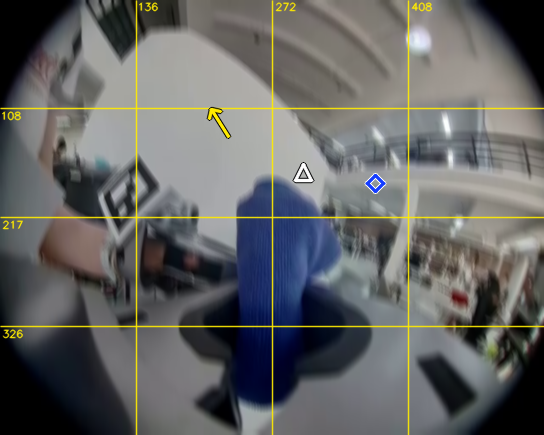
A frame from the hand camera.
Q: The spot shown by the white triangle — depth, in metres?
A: ~1.85 m.
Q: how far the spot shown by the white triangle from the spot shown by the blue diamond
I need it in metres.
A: ~2.28 m.
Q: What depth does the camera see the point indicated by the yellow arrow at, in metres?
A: ~1.18 m.
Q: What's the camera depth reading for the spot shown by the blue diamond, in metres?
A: ~2.70 m.
